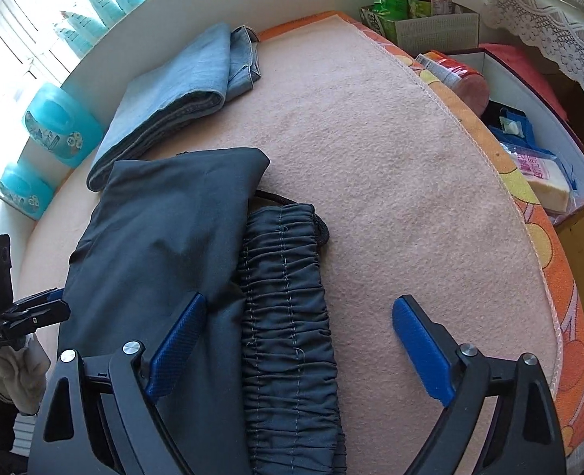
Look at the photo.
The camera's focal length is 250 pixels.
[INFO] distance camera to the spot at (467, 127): 137 millimetres
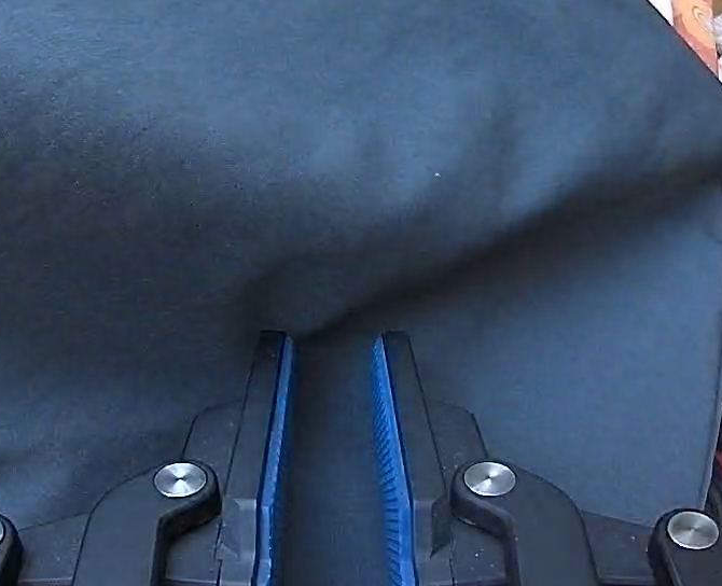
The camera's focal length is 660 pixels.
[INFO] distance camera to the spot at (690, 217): 189 millimetres
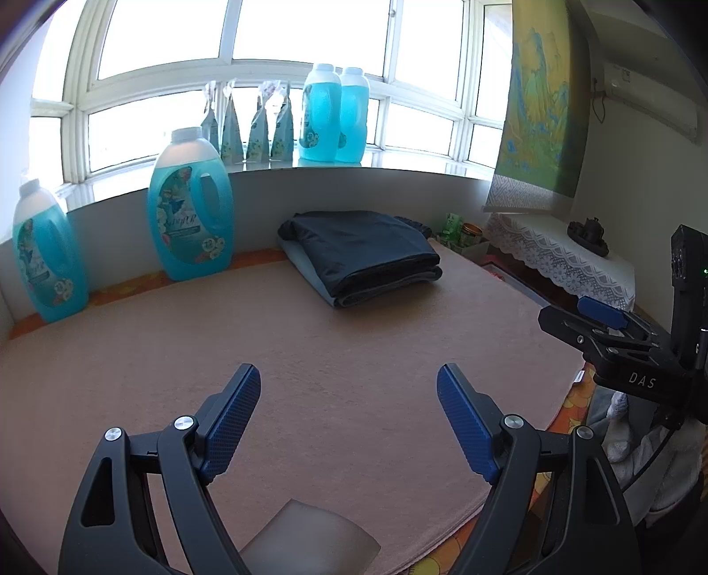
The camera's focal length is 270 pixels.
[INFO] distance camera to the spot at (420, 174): 704 millimetres
